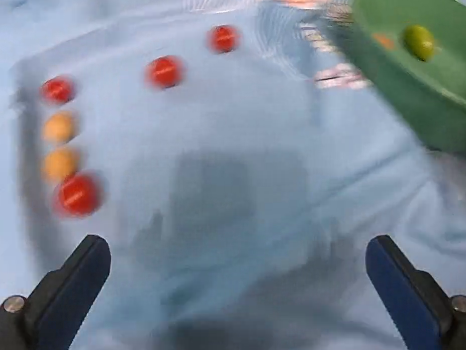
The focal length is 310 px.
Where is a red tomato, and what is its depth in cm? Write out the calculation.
Pixel: (166, 70)
Opposite edges: (148, 78), (182, 66)
Apparent size = √((182 - 148)² + (78 - 66)²) = 36 px
Physical size ≈ 3.1 cm
Depth = focal length · physical size / apparent size = 310 · 3.1 / 36 = 26.7 cm
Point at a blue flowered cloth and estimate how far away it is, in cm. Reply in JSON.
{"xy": [239, 342], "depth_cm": 14.0}
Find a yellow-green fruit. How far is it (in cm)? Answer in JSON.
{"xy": [417, 38], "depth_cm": 29.7}
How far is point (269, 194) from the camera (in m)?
0.215
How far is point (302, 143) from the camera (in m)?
0.239
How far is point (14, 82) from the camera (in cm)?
22.5
